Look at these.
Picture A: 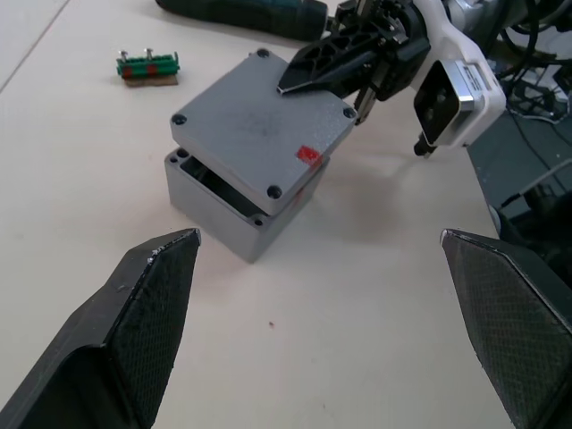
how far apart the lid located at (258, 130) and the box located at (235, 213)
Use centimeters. It's about 4.4 centimeters.
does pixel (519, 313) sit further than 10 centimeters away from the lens No
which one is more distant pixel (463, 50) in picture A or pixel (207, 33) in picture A Pixel (207, 33) in picture A.
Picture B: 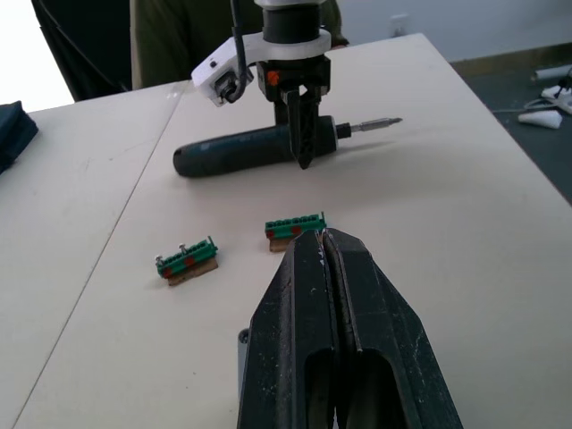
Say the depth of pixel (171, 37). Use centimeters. That's 76.2 centimeters.
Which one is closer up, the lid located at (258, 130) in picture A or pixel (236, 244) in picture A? The lid located at (258, 130) in picture A is in front.
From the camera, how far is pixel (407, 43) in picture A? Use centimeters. About 20.7 centimeters from the camera.
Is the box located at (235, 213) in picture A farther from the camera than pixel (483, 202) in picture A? No
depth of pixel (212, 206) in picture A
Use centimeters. Maybe 19.1 centimeters.
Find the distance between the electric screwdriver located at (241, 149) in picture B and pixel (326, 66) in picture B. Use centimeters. ~12.2 centimeters
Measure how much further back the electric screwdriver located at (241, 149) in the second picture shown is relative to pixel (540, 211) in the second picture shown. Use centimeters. Around 9.9 centimeters, I think.
